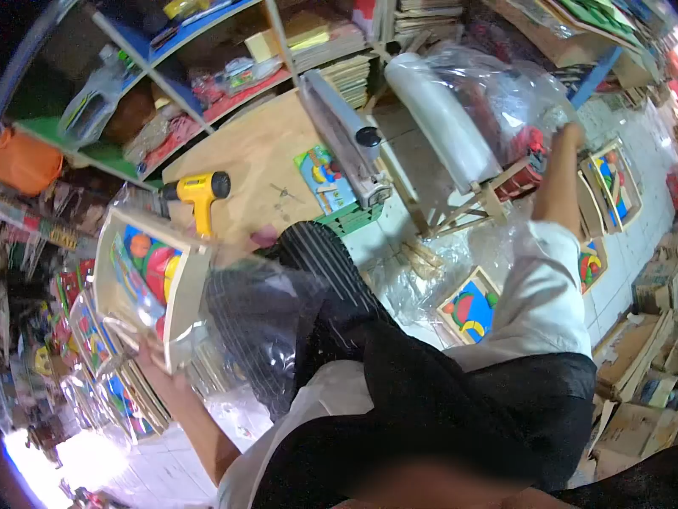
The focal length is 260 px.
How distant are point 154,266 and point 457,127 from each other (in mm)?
761

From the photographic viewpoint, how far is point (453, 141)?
61.3 centimetres

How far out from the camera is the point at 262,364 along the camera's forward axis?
489mm

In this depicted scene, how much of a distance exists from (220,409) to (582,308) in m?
1.204

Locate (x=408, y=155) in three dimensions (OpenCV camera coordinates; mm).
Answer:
(277, -406, 979)

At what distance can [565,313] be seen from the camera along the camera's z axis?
0.567 ft

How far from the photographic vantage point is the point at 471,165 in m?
0.594

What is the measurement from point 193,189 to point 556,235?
0.766 metres

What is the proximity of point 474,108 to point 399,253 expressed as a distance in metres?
0.551

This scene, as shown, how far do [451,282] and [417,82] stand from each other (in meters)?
0.649

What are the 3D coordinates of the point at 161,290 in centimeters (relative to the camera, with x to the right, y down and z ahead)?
(-27.2, 5.4, 32.7)

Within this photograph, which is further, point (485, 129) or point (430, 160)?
point (430, 160)

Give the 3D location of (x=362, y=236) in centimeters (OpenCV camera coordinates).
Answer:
(8.2, -6.2, 92.2)

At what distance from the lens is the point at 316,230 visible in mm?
556

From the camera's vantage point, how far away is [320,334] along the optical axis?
1.690 ft

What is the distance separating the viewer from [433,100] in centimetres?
62.0

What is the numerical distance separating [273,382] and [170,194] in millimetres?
573

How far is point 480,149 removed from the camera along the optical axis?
1.900 ft

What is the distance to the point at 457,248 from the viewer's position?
0.868m
